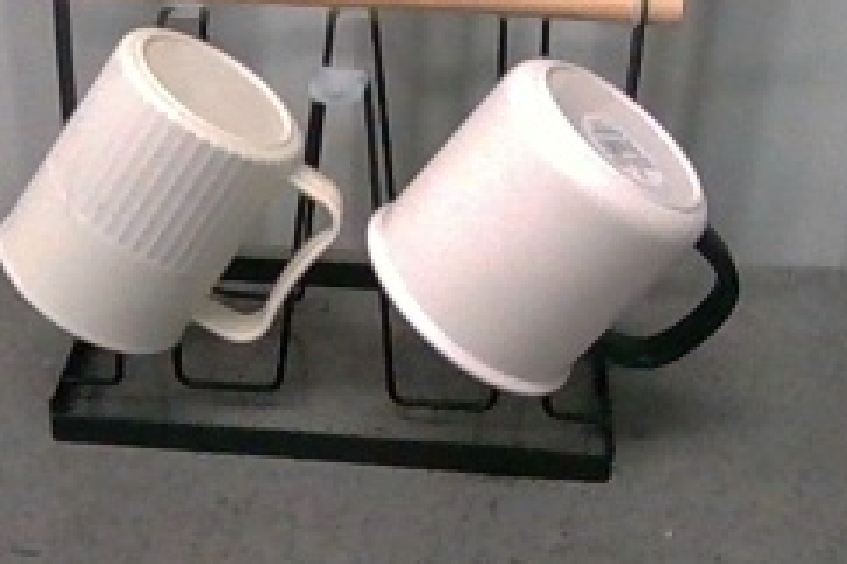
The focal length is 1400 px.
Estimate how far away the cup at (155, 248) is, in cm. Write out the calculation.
Real span ~ 11.3 cm
Edges: (94, 341), (265, 84)
Apparent span = sqrt((265 - 94)**2 + (341 - 84)**2) = 309 px
Distance = focal length * real span / apparent span = 1400 * 11.3 / 309 = 51.2 cm
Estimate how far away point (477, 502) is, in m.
0.531
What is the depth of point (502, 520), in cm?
52.3
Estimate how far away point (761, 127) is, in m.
0.678
